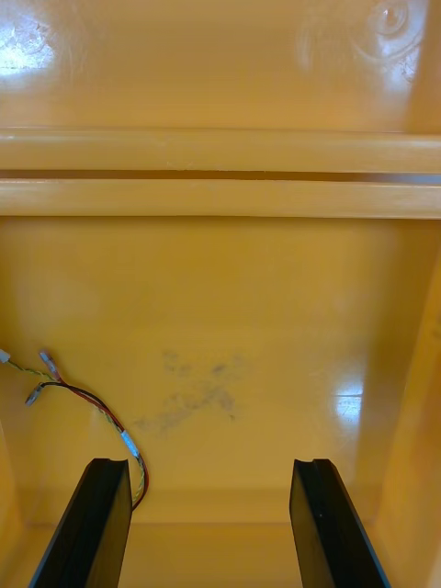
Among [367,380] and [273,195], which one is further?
[367,380]

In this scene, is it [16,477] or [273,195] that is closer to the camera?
[273,195]

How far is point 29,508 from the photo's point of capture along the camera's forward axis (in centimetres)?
29.5

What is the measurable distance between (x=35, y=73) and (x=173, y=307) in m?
0.149

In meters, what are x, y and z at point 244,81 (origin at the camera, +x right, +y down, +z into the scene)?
(0.017, -0.113, 0.192)

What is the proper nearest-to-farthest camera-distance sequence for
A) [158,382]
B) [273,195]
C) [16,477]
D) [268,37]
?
[273,195], [268,37], [158,382], [16,477]

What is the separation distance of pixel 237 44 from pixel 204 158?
87mm

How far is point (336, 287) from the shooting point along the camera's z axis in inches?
9.20

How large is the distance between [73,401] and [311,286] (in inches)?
7.29

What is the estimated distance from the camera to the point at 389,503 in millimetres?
287

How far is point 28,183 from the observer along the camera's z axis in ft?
0.482

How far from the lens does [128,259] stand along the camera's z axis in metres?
0.223

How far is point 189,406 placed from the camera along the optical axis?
263mm

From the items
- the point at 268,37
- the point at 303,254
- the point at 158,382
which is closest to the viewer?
the point at 268,37

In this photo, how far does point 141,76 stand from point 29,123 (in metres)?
0.067

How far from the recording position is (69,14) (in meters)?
0.179

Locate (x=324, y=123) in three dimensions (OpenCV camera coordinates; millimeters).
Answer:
(63, -95, 201)

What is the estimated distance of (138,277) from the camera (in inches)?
8.97

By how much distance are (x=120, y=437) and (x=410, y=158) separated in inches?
10.03

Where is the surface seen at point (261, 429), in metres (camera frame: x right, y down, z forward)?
(0.037, 0.102, 0.272)

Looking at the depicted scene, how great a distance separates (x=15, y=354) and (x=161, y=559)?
0.198 metres

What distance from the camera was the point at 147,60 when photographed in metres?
0.187

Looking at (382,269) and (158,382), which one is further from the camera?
(158,382)
